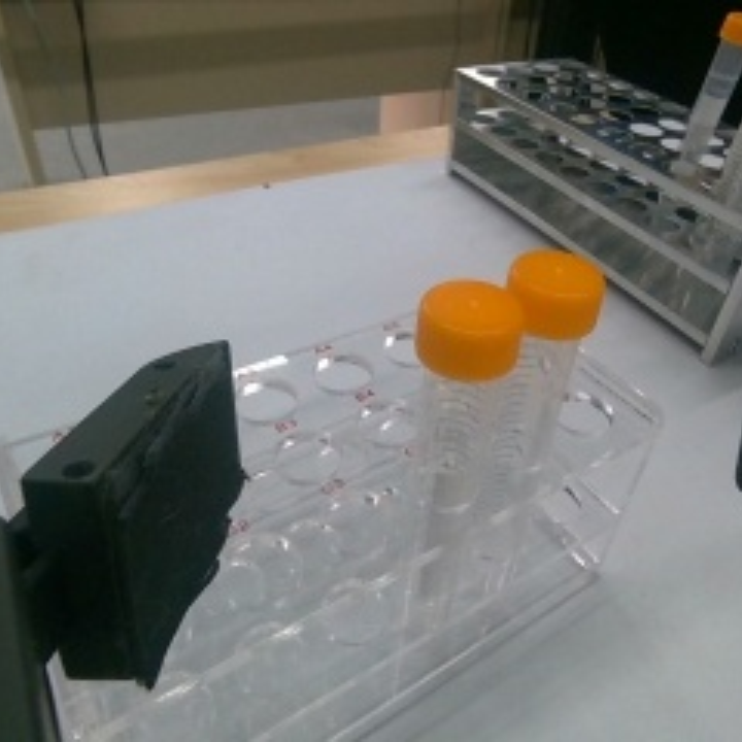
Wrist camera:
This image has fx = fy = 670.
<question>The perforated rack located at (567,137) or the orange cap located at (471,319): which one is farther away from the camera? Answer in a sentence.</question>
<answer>Measured from the camera, the farther of the perforated rack located at (567,137) and the orange cap located at (471,319) is the perforated rack.</answer>
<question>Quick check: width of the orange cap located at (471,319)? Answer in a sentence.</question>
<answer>The width of the orange cap located at (471,319) is 20 mm.</answer>
